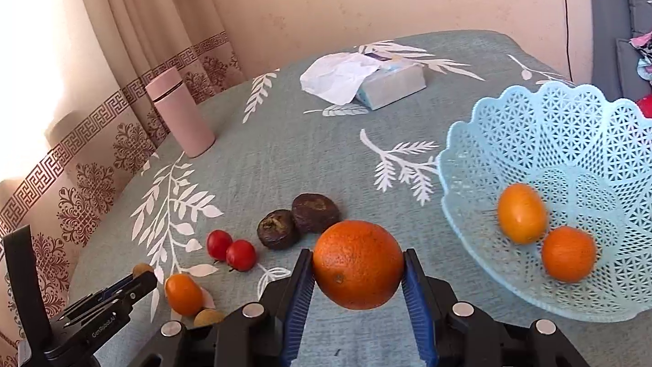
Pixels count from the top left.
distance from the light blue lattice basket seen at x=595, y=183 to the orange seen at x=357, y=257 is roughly 22.0 cm
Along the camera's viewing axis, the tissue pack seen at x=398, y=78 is 35.1 cm out.
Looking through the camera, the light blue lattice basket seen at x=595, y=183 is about 17.5 cm away.
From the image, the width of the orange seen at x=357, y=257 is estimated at 3.6 cm.
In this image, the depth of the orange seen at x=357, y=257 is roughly 10.2 cm.
